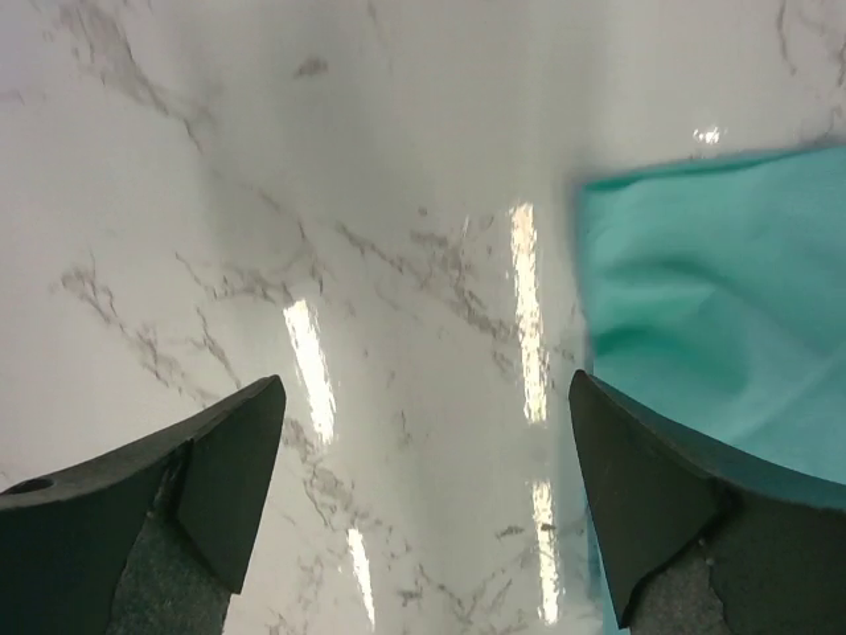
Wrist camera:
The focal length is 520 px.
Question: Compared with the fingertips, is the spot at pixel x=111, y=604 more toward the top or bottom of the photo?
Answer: The spot at pixel x=111, y=604 is nearer the bottom of the photo than the fingertips.

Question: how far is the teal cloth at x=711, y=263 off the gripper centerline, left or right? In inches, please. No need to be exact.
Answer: Around 5 inches to the right.

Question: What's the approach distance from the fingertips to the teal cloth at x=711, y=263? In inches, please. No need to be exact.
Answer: 3 inches or so.

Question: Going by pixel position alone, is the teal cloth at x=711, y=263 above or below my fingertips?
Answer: The teal cloth at x=711, y=263 appears above the fingertips in the image.

